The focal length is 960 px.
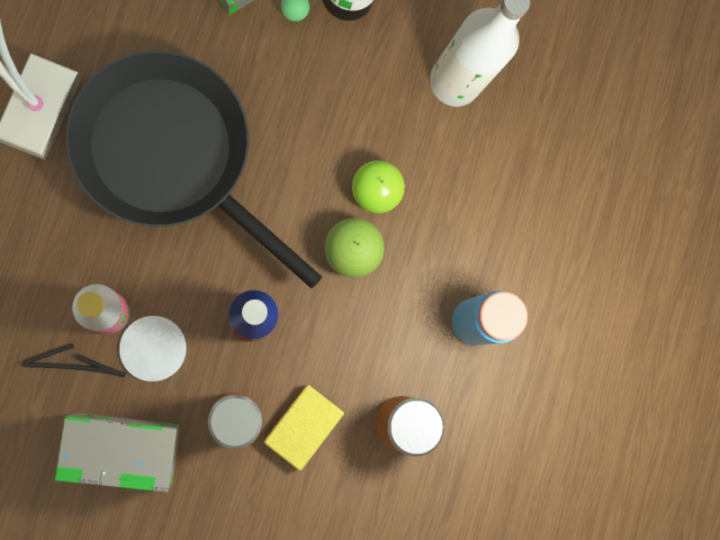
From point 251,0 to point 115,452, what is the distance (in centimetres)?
64.7

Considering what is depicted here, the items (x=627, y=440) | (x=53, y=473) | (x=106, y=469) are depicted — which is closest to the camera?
(x=106, y=469)

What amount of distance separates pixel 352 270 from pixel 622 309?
0.409m

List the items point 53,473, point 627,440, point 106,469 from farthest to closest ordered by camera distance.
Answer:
point 627,440 → point 53,473 → point 106,469

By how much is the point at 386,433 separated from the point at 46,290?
0.491m

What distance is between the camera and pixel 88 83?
1.271 metres

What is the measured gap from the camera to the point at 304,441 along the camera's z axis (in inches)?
50.39

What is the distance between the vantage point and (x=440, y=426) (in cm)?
122.2

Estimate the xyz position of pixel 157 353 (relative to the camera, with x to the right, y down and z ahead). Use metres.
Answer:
(-0.272, 0.112, 1.287)

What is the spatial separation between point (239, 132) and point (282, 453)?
1.432 ft

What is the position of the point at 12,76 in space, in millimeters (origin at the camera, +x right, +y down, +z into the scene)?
(-439, -244, 1209)

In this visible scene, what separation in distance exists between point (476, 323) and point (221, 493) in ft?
1.350

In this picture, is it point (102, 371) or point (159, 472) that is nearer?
point (159, 472)

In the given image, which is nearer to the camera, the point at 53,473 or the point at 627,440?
the point at 53,473

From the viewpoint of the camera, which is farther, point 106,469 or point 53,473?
point 53,473

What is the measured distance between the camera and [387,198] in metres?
1.294

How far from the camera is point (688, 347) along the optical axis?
1.394 metres

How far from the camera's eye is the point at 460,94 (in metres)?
1.328

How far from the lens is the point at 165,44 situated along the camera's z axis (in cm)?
133.6

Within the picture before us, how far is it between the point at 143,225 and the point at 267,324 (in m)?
0.227

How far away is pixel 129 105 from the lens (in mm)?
1316

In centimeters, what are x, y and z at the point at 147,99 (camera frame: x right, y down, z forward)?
(-29.4, -23.5, 132.1)

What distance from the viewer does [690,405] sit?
1385mm
